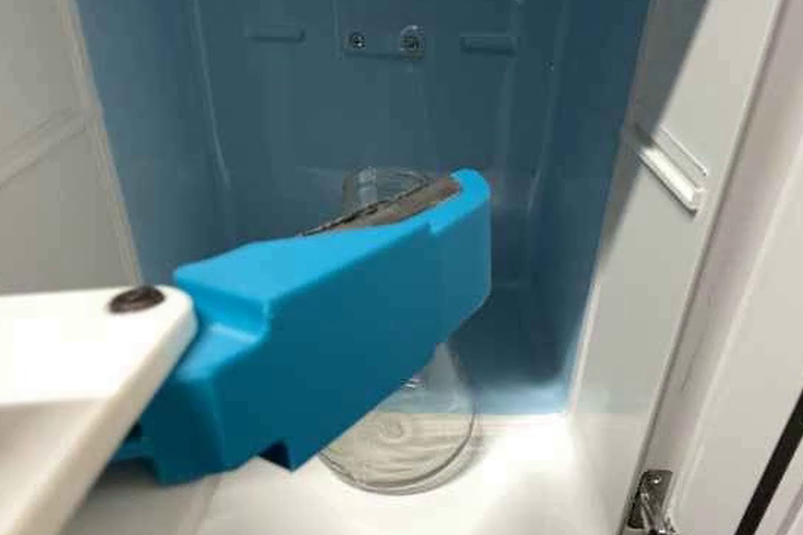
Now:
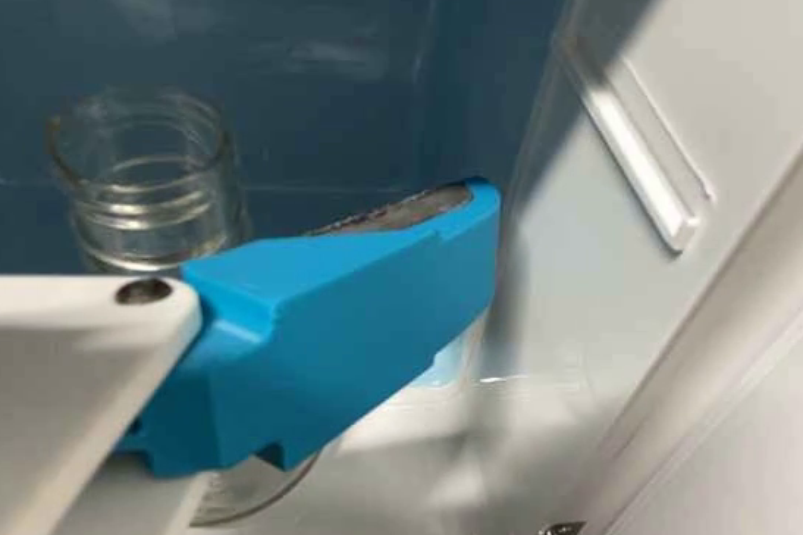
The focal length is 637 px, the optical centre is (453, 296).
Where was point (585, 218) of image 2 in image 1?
[645, 223]
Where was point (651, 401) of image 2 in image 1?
[696, 332]
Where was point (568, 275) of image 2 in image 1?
[638, 267]
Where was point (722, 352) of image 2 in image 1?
[734, 280]
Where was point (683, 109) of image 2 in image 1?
[690, 135]
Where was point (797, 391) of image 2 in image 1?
[780, 292]
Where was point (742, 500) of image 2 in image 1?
[764, 389]
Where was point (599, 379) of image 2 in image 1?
[662, 327]
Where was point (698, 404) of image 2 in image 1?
[727, 327]
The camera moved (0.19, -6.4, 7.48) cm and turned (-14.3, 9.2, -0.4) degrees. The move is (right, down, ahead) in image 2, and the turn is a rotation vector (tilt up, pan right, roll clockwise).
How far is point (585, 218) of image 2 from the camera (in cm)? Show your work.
Same point in image 1: (645, 223)
Lens distortion: small
With the camera's turn undone = (645, 223) rotated by (14.3, -9.2, 0.4) degrees = (546, 60)
Parallax in y = 60 - 218 = -158 px
Pixels from centre = 60 - 296 = -236 px
Depth = (focal length * move down - pixels from centre * move ahead) / parallax = (637 * (-6.4) - (-236) * 7.48) / (-158) = (-4076.8 - (-1765.28)) / (-158) = -2311.52 / (-158) = 14.6 cm
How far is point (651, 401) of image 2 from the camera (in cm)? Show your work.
Same point in image 1: (696, 332)
Lens distortion: small
With the camera's turn undone = (696, 332) rotated by (14.3, -9.2, 0.4) degrees = (588, 174)
Parallax in y = 174 - 401 = -227 px
Pixels from centre = 174 - 296 = -122 px
Depth = (focal length * move down - pixels from centre * move ahead) / parallax = (637 * (-6.4) - (-122) * 7.48) / (-227) = (-4076.8 - (-912.56)) / (-227) = -3164.24 / (-227) = 13.9 cm
